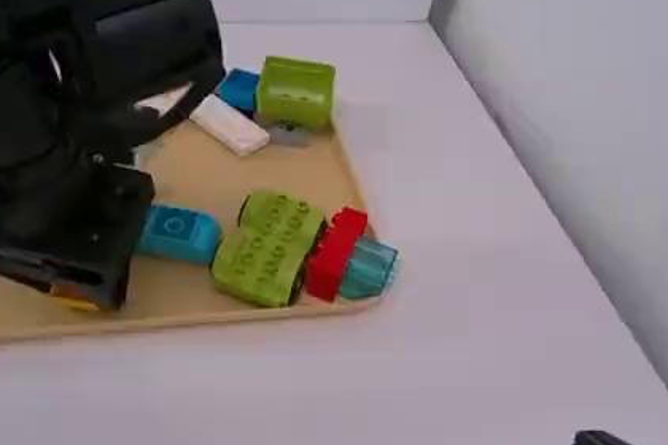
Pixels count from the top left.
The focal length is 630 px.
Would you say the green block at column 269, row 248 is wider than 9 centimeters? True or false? False
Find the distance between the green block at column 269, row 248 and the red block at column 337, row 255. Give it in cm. Approximately 4.8 centimeters
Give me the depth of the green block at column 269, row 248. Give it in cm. Approximately 43.6 centimeters
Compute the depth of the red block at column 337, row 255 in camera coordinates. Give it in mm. Approximately 424 millimeters
